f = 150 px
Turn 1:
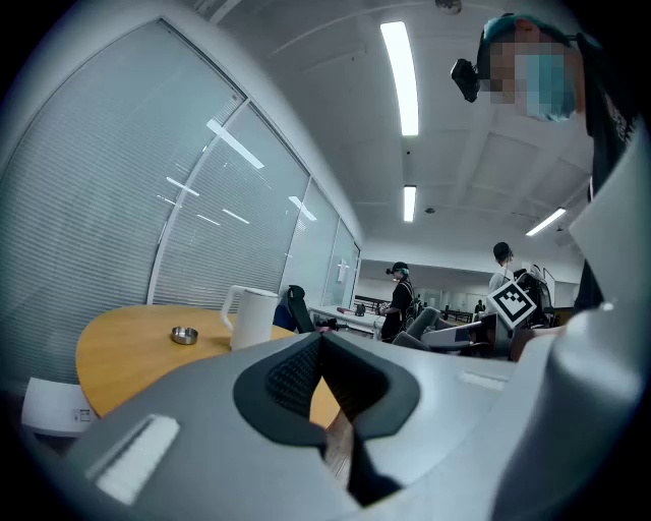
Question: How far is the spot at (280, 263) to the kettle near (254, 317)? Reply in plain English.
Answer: My estimate is 40.8 inches.

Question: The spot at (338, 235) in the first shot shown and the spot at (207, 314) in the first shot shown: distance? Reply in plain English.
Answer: Best guess: 89.7 inches.

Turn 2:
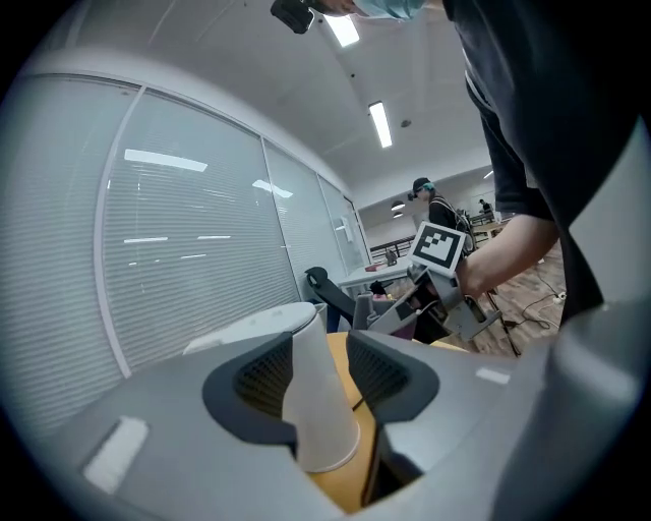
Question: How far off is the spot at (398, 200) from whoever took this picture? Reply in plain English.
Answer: The spot at (398, 200) sits about 146.1 inches away.

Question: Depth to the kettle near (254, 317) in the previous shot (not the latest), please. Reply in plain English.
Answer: 19.0 inches or so.

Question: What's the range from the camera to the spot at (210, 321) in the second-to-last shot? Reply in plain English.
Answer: That's 26.3 inches.

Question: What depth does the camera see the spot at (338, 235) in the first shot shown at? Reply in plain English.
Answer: Its depth is about 106.7 inches.

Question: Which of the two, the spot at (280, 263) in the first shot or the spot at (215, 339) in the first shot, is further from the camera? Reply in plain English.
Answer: The farther one is the spot at (280, 263) in the first shot.

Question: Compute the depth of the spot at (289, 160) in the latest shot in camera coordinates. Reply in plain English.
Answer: Around 60.1 inches.

